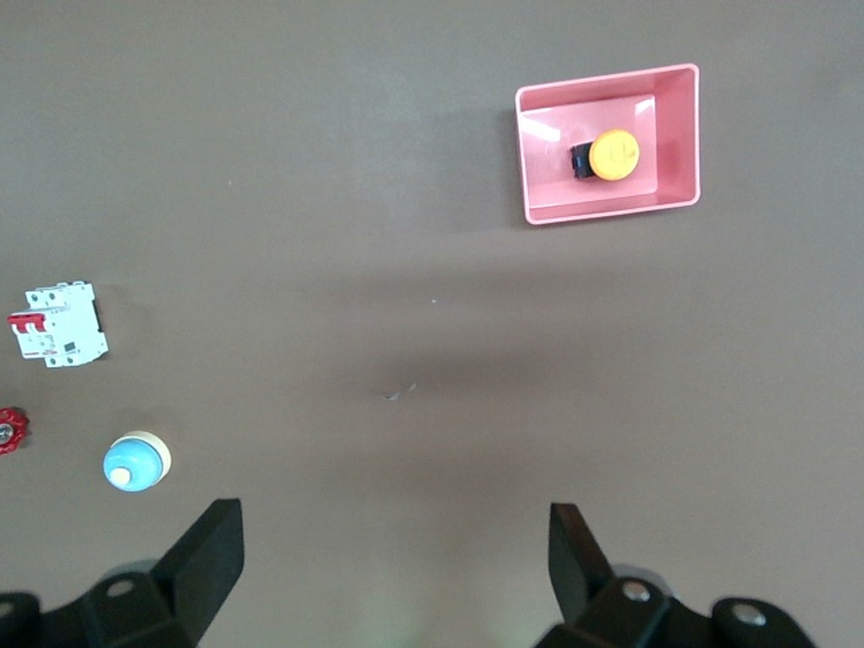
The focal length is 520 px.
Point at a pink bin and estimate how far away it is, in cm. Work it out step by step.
Pixel: (652, 104)
Edge pixels: (521, 157), (697, 133)
Apparent size = sqrt((697 - 521)**2 + (157 - 133)**2) = 178 px
Physical size ~ 14.9 cm
Distance from the camera = focal length * physical size / apparent size = 520 * 14.9 / 178 = 43.5 cm
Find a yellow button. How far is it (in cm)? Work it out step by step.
Pixel: (613, 155)
Edge pixels: (589, 155), (639, 155)
Apparent size = 639 - 589 = 50 px
Physical size ~ 4.0 cm
Distance from the camera = focal length * physical size / apparent size = 520 * 4.0 / 50 = 41.6 cm
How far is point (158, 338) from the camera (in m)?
0.548
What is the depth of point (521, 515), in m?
0.587
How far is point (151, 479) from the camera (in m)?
0.555
